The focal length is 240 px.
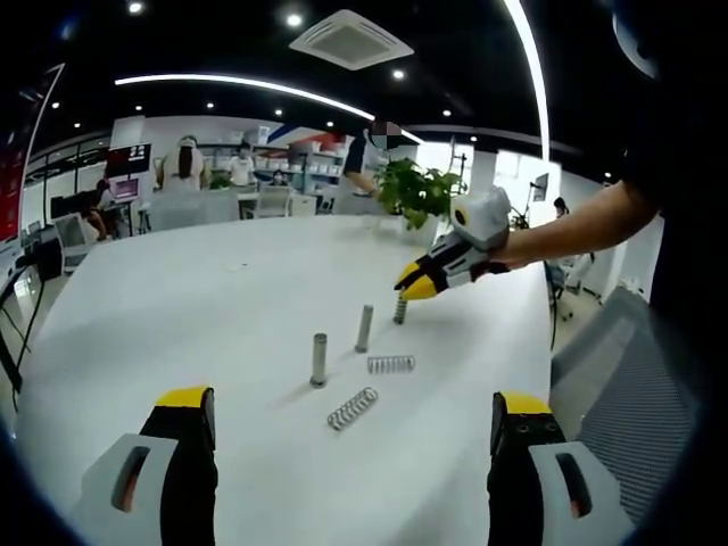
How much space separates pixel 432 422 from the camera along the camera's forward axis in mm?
186

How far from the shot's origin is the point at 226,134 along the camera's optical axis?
3.69m

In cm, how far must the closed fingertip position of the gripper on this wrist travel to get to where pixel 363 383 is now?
12.2

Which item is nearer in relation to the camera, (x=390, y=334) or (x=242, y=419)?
(x=242, y=419)

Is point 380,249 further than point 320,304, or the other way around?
point 380,249

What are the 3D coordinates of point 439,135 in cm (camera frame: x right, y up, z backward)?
(192.3, 355.8, -482.6)

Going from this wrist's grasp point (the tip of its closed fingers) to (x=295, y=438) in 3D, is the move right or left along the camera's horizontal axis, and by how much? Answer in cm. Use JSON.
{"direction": "left", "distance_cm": 5.5}

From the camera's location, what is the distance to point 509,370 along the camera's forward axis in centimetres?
25.7

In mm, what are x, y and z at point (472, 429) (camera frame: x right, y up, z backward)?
(104, -136, -176)

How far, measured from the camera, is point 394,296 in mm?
436

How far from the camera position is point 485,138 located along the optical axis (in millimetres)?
4221

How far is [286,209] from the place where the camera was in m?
2.94

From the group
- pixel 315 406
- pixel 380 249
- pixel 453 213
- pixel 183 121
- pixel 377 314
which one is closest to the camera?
pixel 315 406

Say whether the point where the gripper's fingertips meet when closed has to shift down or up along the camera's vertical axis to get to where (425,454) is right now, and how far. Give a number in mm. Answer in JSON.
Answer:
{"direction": "down", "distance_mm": 80}

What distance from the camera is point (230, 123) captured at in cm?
362.3

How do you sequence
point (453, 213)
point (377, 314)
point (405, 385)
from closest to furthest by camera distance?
point (405, 385) → point (453, 213) → point (377, 314)

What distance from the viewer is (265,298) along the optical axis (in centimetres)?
36.7

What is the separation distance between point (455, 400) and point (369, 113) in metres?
5.68

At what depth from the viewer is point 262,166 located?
426.2 cm

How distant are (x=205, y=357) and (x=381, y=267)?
0.44 metres

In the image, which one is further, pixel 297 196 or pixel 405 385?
pixel 297 196

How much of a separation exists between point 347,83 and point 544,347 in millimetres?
4763

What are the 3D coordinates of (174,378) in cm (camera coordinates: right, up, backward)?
(-19.0, -9.8, -17.8)

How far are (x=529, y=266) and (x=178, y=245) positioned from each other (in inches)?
54.01

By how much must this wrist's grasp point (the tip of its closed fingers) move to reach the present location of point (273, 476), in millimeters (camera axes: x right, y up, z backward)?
(-65, -78, -6)

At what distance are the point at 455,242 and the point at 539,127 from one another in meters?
5.12

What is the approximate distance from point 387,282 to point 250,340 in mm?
308
